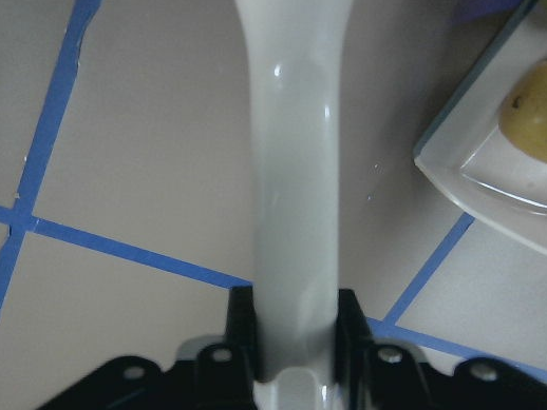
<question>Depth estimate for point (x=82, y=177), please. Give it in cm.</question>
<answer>about 25.4 cm</answer>
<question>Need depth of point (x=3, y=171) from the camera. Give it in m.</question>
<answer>about 0.245 m</answer>
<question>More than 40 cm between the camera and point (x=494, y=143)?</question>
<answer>no</answer>
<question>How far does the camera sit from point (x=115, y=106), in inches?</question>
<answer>about 9.4 in</answer>
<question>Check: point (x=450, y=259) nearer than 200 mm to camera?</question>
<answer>no</answer>
